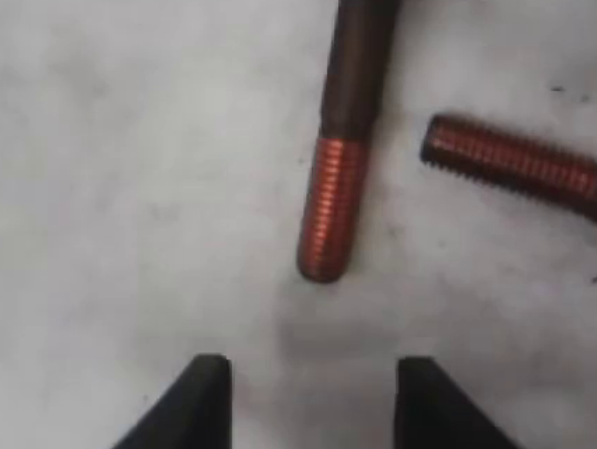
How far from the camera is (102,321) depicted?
0.476 feet

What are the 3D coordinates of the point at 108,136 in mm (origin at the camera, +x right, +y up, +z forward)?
(-36, 17, 132)

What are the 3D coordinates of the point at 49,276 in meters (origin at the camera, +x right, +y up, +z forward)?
(-0.052, -0.011, 0.145)

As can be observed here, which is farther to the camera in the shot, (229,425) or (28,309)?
(28,309)

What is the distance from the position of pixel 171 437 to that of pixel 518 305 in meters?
0.068

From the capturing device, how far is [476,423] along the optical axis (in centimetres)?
9.3

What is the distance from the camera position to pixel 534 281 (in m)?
0.122

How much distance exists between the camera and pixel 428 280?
0.126 metres

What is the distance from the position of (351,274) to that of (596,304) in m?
0.044

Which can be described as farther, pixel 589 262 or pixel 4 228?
pixel 4 228

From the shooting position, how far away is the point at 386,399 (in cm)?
13.6

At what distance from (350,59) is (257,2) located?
2.1 cm

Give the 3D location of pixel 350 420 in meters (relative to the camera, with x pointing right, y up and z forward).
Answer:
(0.010, -0.039, 0.139)

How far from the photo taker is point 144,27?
0.124 m

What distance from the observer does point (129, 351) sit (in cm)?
14.6

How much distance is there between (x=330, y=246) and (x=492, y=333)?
3.5cm

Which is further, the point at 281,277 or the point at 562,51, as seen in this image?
the point at 281,277

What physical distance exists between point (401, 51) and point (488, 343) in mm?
56

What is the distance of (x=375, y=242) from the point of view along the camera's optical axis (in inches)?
4.97

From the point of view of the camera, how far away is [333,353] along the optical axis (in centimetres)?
13.5
